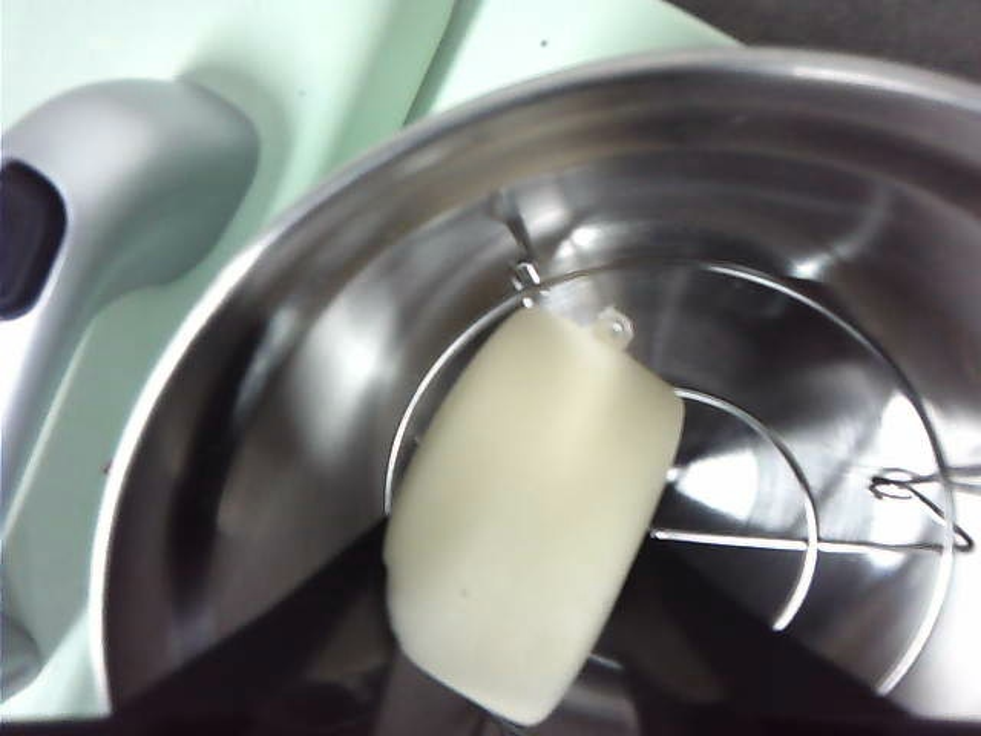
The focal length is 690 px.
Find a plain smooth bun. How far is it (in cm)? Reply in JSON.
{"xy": [529, 523], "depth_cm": 9.1}
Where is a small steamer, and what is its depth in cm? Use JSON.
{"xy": [293, 399], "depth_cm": 11.8}
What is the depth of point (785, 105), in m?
0.083
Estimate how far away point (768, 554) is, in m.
0.151
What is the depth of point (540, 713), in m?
0.095
